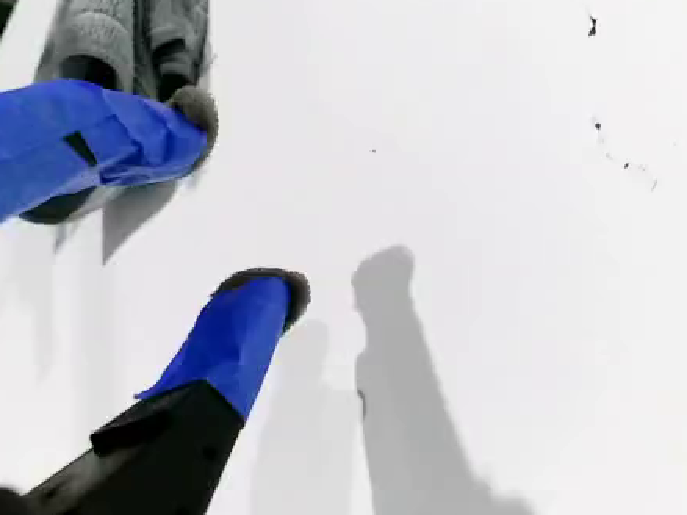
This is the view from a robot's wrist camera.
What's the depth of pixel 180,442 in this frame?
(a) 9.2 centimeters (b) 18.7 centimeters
(a)
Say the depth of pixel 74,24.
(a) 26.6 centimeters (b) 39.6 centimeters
(a)
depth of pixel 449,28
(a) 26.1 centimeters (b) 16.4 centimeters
(b)
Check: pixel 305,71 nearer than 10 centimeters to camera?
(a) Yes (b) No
(b)
